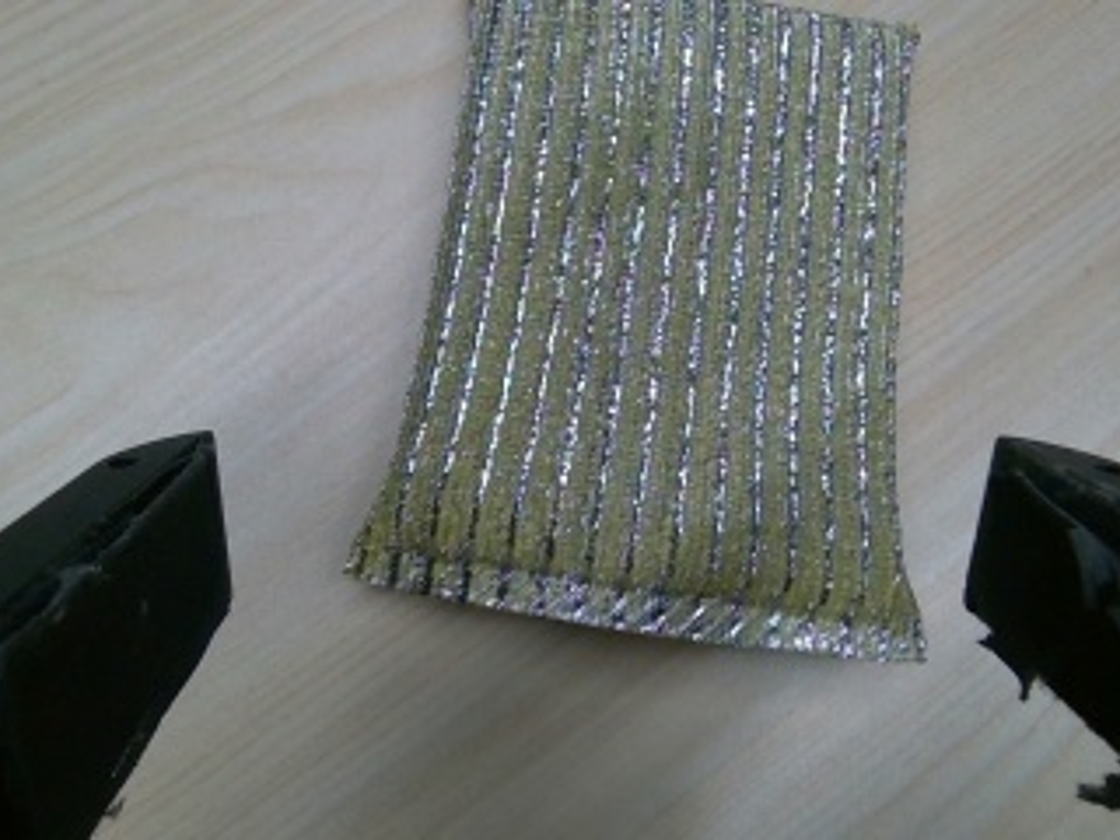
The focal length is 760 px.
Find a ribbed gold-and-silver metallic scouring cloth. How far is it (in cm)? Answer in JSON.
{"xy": [638, 484], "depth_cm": 13.9}
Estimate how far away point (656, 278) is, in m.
0.15
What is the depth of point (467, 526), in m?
0.13
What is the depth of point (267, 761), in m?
0.13
